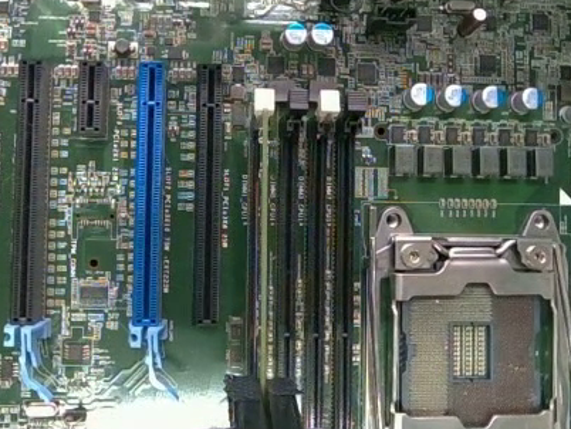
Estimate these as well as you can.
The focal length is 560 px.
camera depth of the CPU socket near 469,338 - 21 centimeters
distance camera to the spot at pixel 382,328 - 21 centimeters
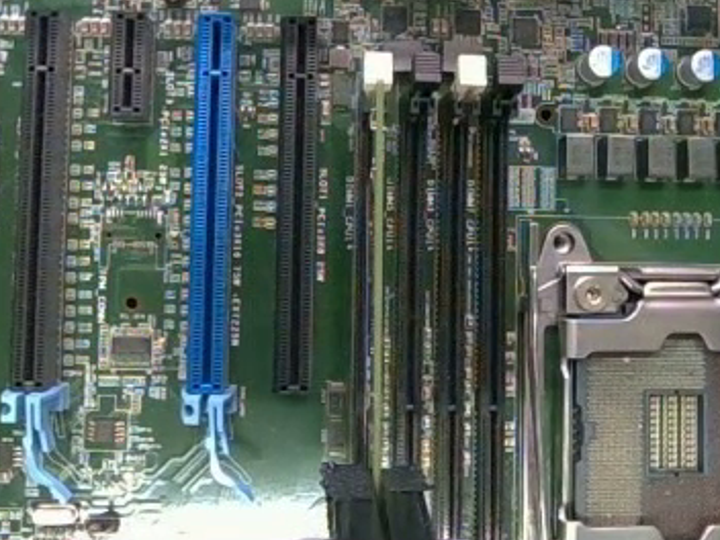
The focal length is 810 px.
camera depth of the spot at pixel 336,448 - 20 centimeters
distance camera to the spot at pixel 520,538 - 21 centimeters
